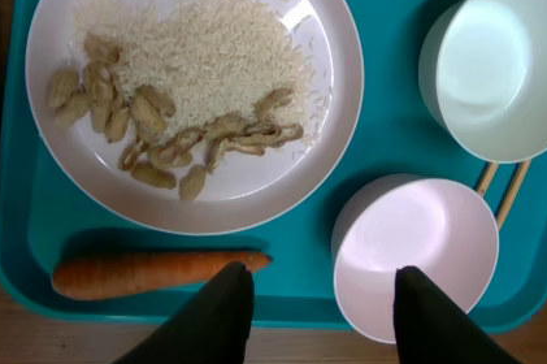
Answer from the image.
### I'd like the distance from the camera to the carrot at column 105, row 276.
In camera coordinates, the carrot at column 105, row 276 has a depth of 24.8 centimeters.

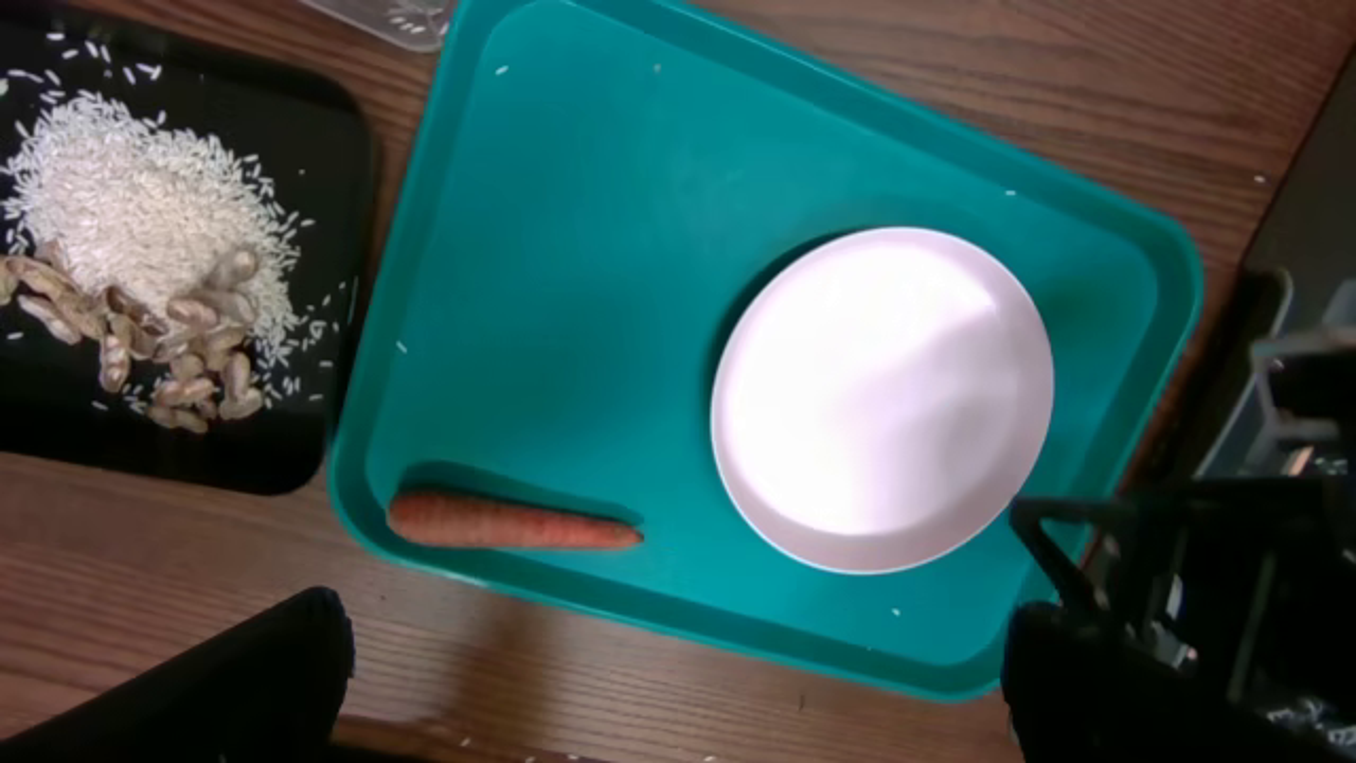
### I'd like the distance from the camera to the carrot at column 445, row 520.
In camera coordinates, the carrot at column 445, row 520 has a depth of 34.2 centimeters.

